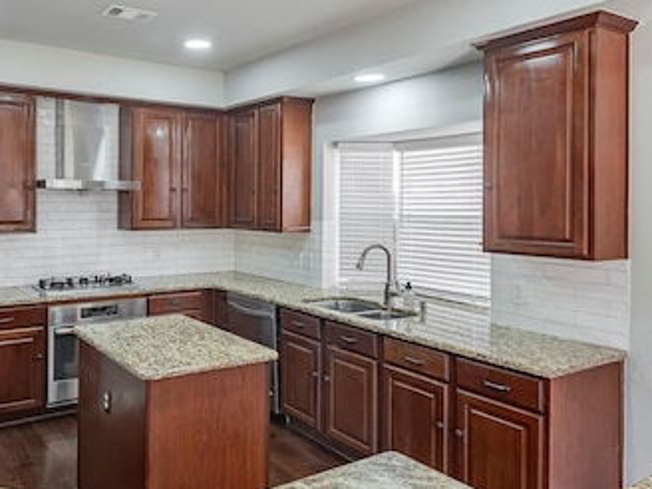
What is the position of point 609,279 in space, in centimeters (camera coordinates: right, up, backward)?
(128, -15, -312)

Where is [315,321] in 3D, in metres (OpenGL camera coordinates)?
(-0.10, -0.49, -3.89)

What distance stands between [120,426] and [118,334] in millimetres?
422

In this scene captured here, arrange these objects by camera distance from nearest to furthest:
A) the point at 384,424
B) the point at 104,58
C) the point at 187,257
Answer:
1. the point at 384,424
2. the point at 104,58
3. the point at 187,257

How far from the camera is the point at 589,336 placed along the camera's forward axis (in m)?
3.20

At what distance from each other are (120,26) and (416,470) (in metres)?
3.07

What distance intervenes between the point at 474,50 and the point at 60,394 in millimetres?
3359

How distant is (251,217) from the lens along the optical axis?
479 cm

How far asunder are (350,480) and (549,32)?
7.39 ft

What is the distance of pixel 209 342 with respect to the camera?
2.65 metres

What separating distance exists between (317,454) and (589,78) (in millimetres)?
2552

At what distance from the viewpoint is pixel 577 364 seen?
284cm

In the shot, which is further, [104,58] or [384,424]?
[104,58]

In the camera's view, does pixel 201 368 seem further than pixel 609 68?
No

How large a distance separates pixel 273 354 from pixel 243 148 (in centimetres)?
267

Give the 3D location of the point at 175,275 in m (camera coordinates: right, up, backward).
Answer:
(-1.34, -0.27, -5.13)

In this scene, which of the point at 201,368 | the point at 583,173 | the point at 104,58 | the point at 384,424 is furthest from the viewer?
the point at 104,58

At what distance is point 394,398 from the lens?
3.38 m

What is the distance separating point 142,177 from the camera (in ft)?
14.7

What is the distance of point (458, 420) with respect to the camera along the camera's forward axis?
3085mm

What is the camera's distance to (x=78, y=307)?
3.95 meters

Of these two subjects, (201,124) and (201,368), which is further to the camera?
(201,124)

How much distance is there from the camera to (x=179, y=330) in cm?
282
